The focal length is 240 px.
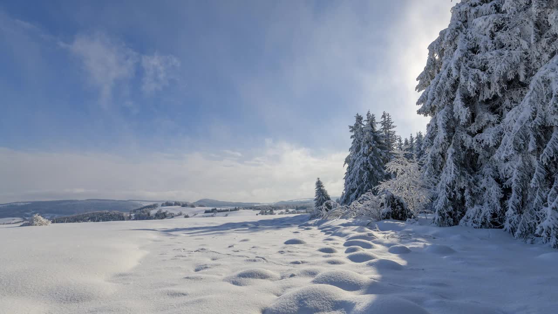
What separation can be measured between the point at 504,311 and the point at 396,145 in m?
24.2

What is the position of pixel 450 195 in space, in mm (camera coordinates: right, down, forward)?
(4778, 1062, 6711)

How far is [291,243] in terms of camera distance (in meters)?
4.93

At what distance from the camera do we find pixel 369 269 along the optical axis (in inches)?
115

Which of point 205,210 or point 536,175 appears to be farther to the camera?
point 205,210

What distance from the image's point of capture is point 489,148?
21.1ft

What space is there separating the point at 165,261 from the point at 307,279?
86.3 inches

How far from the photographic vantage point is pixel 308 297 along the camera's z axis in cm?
188

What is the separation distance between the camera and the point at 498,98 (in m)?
6.62

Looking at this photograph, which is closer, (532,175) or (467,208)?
(532,175)

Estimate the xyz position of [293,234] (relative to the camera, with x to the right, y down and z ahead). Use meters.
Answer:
(0.41, 2.19, 6.82)

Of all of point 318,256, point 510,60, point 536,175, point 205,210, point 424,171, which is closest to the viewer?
point 318,256

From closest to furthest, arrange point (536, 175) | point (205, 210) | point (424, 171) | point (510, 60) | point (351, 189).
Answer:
point (536, 175) < point (510, 60) < point (424, 171) < point (351, 189) < point (205, 210)

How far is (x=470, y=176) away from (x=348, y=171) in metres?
16.2

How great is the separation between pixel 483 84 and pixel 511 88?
61cm

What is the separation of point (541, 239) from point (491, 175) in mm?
2067

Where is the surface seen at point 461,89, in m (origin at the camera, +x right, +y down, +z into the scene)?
(5.07, -1.89, 6.71)

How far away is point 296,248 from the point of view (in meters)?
4.37

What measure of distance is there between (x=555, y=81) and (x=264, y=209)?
31.0m

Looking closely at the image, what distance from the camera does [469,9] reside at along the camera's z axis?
6.96m

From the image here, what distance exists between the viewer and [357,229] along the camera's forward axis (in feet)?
21.1

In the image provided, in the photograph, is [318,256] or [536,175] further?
[536,175]

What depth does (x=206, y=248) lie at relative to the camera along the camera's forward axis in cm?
457
